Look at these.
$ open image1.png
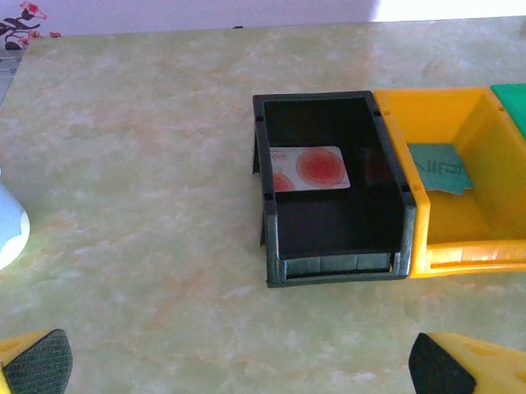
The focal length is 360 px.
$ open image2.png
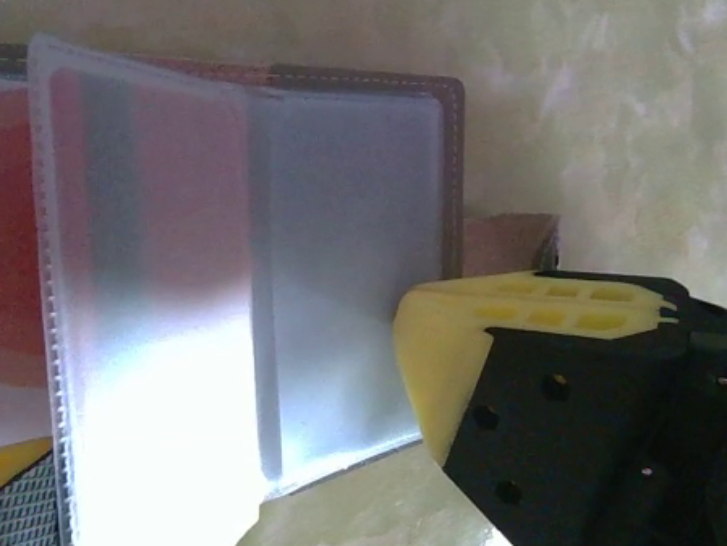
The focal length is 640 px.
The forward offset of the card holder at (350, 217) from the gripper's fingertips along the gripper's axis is 0.07 metres.
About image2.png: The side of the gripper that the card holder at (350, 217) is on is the left.
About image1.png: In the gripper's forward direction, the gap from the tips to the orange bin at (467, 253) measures 0.18 metres.
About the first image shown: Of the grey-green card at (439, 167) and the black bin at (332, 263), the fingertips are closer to the black bin.
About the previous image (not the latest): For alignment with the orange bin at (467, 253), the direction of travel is right.
